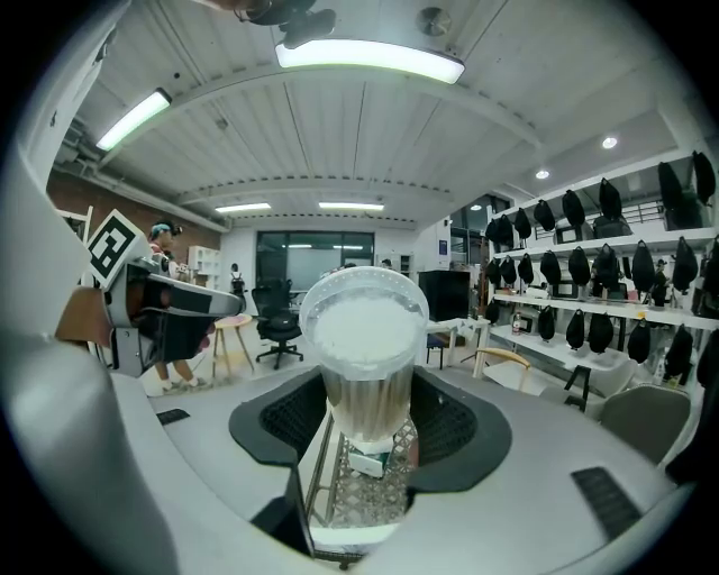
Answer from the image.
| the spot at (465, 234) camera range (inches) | 200.9 |
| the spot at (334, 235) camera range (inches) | 182.6 |
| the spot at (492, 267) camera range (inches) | 57.1 |
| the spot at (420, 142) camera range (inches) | 65.7 |
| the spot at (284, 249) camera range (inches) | 176.9 |
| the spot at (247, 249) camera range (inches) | 165.8 |
